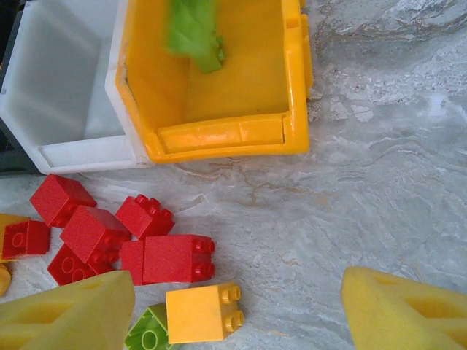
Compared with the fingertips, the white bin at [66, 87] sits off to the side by 166 millimeters to the left.
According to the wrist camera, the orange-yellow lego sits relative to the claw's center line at 82 millimeters down.
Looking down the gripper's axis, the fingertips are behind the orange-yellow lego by 54 millimeters.
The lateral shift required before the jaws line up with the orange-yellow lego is 20 millimeters to the left.
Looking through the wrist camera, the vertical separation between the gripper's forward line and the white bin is 31 millimeters up.
